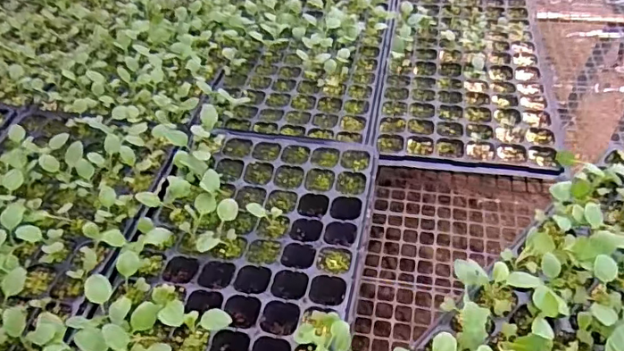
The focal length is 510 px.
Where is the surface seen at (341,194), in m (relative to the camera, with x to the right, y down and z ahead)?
(0.039, 0.025, 0.668)

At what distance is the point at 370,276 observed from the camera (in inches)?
24.44

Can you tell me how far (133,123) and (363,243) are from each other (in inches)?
14.72

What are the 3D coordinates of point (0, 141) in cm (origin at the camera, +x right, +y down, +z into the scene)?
(-44.8, -4.9, 74.9)

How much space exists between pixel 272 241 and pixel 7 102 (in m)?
0.505

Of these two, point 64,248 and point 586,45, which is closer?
point 64,248

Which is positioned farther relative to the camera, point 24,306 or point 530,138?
point 530,138

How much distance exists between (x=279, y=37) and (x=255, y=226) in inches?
16.87

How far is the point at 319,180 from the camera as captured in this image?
26.97 inches

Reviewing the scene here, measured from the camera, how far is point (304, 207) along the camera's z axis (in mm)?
662

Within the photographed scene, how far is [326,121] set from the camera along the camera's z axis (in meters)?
0.773

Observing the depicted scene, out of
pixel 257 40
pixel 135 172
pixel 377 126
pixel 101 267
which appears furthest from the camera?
pixel 257 40

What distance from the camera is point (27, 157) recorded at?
69.0cm

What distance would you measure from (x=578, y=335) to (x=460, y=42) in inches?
21.78

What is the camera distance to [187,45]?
88.5 centimetres

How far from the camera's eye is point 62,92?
31.90 inches

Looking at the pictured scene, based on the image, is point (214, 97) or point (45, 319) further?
point (214, 97)

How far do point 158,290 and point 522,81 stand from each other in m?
0.640

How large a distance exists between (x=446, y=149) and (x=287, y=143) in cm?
22.8

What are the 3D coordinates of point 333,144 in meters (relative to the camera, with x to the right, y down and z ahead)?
(0.031, -0.045, 0.731)

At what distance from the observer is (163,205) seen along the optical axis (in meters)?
0.652

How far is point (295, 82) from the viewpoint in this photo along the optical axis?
85.2 cm

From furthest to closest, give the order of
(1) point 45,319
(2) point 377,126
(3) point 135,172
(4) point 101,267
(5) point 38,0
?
(5) point 38,0 > (2) point 377,126 > (3) point 135,172 > (4) point 101,267 > (1) point 45,319
